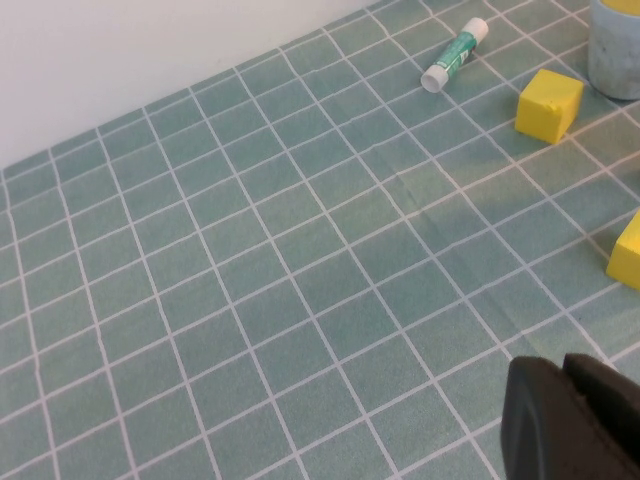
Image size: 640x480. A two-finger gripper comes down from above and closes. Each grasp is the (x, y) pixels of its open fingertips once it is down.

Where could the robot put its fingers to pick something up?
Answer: [[513, 105], [583, 129]]

